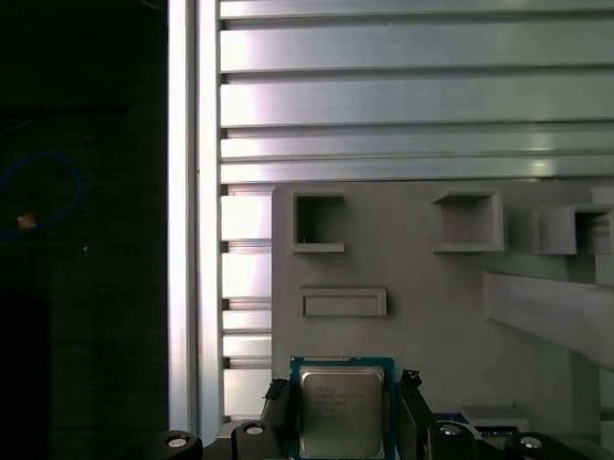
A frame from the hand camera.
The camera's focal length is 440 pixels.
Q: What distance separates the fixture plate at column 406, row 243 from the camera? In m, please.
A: around 0.29 m
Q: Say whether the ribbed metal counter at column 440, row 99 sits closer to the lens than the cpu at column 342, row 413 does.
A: no
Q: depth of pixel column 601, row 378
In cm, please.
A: around 29 cm
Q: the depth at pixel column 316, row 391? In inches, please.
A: around 6 in
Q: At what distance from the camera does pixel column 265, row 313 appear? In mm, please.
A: around 303 mm
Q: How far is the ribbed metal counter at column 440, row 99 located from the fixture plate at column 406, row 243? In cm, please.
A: around 11 cm
